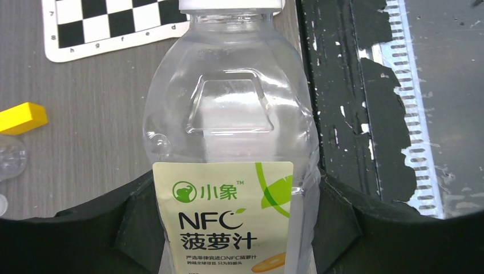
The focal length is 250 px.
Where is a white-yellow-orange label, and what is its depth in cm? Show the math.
Location: (224, 201)
Opposite edges: (161, 218), (288, 218)
Span in pixels = 288 − 161 = 127 px
Real span ≈ 5.0 cm
Depth = focal length × real span ÷ span in pixels = 250 × 5.0 ÷ 127 = 9.8 cm
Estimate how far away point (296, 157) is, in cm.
8.9
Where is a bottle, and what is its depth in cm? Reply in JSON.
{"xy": [229, 112], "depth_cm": 8.5}
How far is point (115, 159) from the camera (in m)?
0.320
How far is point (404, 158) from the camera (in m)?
0.291
